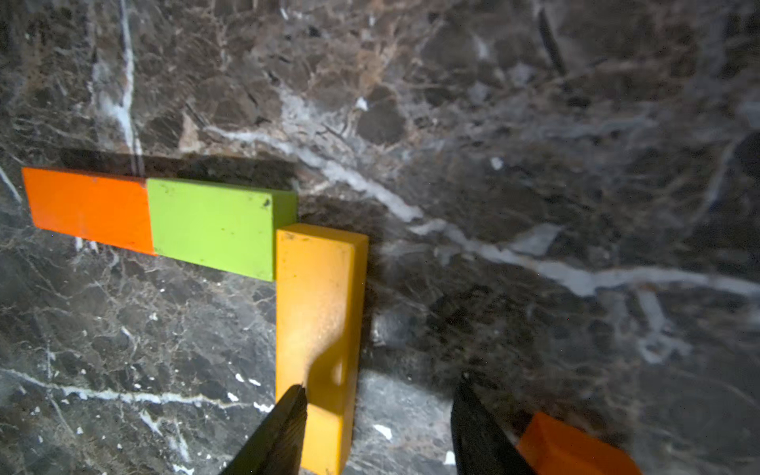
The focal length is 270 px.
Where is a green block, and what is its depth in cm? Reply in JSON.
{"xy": [215, 223], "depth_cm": 9.7}
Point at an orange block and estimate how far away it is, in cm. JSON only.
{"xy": [93, 206], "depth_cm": 11.9}
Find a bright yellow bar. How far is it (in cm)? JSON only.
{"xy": [320, 254], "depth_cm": 8.6}
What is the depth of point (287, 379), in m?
0.099
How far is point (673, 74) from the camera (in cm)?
6.4
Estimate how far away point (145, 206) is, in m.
0.108
